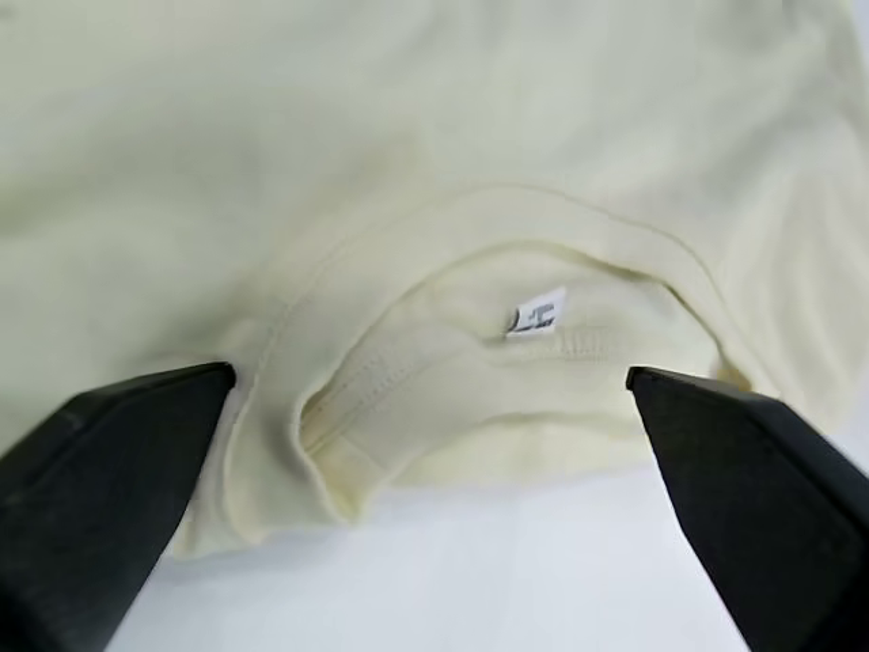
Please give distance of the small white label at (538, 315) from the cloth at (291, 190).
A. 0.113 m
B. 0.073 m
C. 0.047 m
B
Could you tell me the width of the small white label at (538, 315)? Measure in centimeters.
1.0 cm
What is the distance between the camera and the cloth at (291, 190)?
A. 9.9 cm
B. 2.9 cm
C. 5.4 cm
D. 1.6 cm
A
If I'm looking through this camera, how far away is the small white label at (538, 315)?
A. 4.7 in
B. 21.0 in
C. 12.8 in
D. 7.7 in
A
